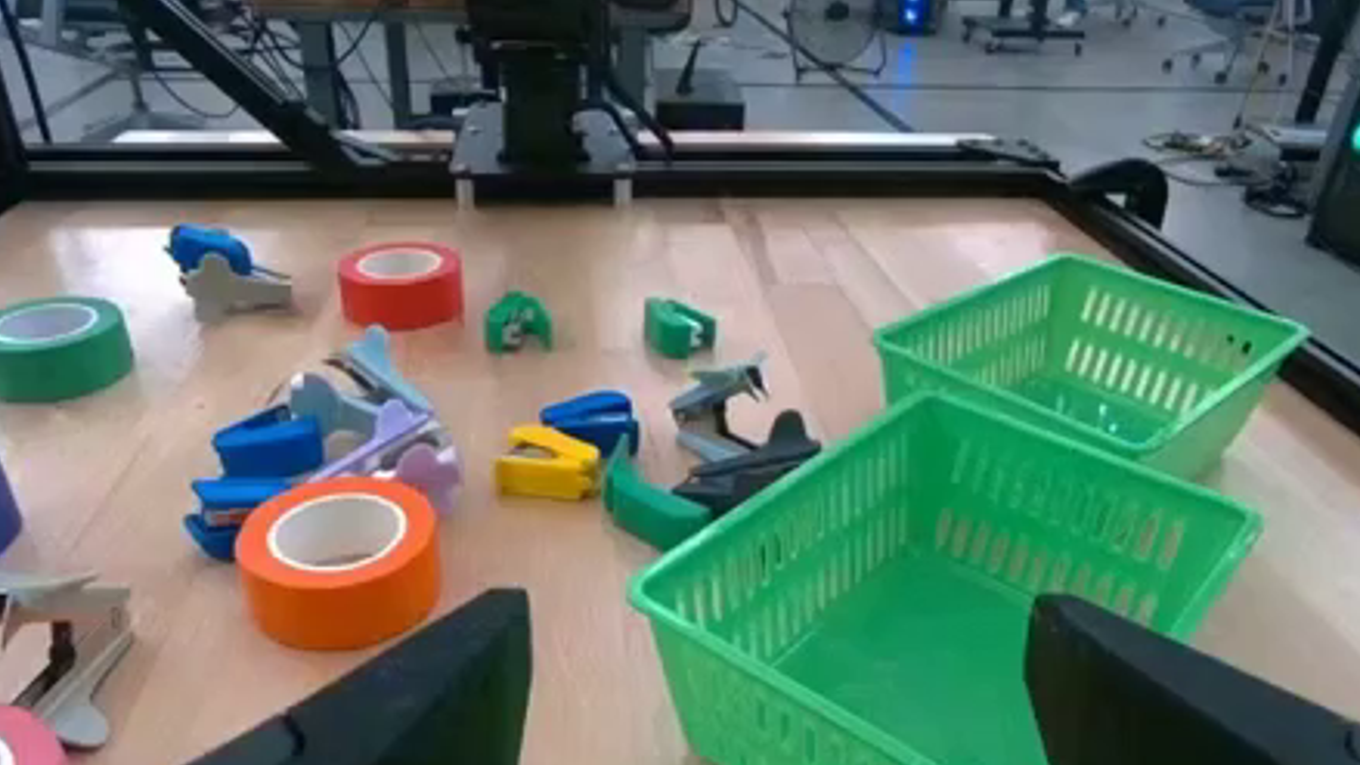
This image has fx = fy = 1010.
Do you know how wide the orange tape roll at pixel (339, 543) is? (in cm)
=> 5.8 centimeters
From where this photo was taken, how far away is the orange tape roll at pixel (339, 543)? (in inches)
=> 13.2 inches
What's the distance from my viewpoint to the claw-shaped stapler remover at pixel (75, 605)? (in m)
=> 0.279 meters
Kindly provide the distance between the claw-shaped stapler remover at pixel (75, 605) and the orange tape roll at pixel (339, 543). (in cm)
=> 7.9 centimeters
